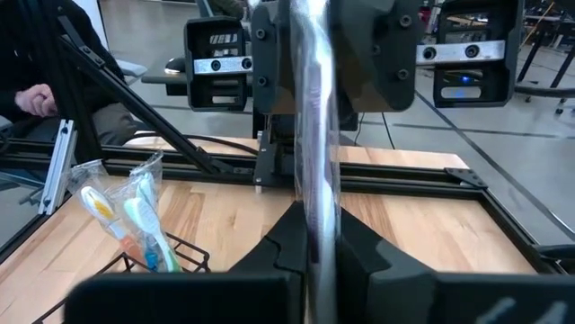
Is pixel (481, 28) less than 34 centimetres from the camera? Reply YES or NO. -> YES
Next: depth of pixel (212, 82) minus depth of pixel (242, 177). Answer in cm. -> -34.9
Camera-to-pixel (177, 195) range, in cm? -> 50.3
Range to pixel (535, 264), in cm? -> 42.0
